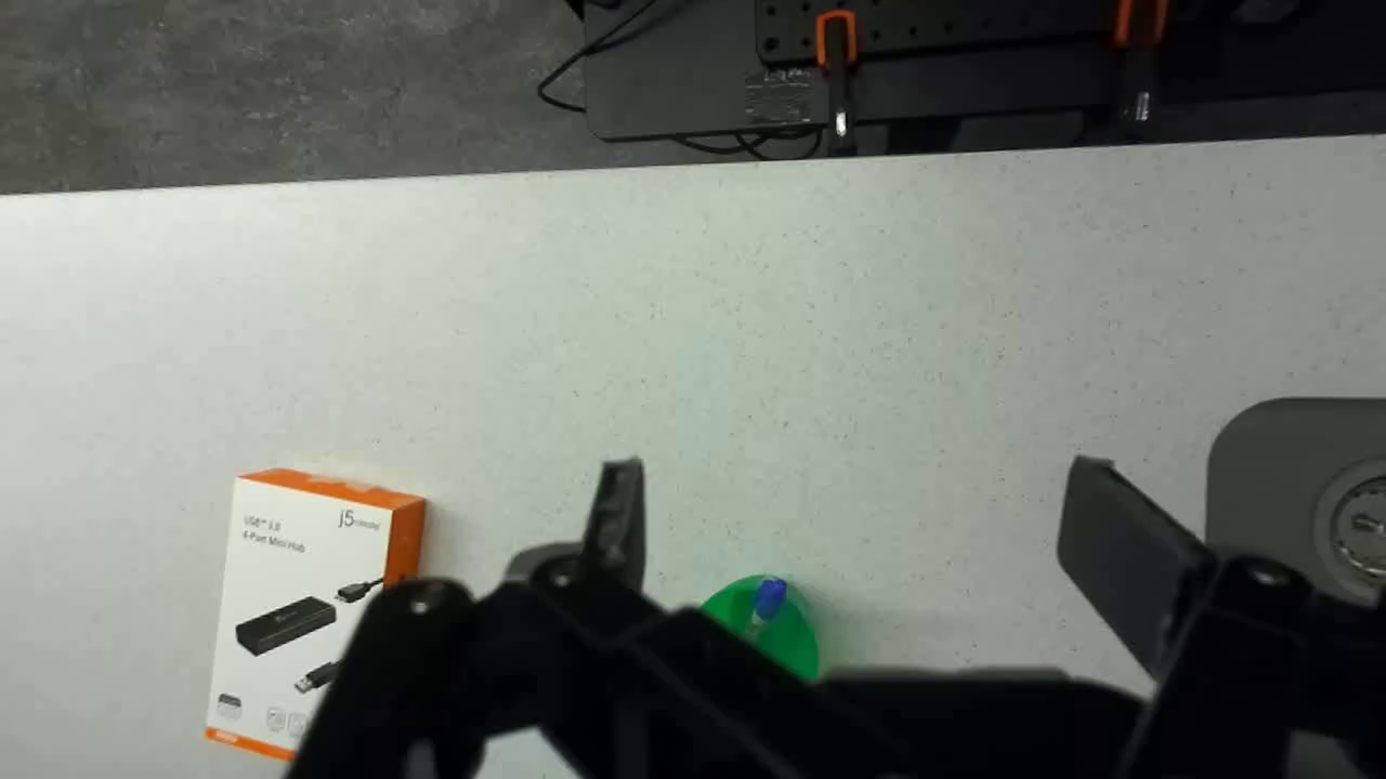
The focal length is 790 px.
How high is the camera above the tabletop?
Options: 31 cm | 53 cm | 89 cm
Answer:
53 cm
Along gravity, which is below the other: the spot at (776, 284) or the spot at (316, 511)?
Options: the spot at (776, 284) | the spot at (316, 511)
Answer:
the spot at (776, 284)
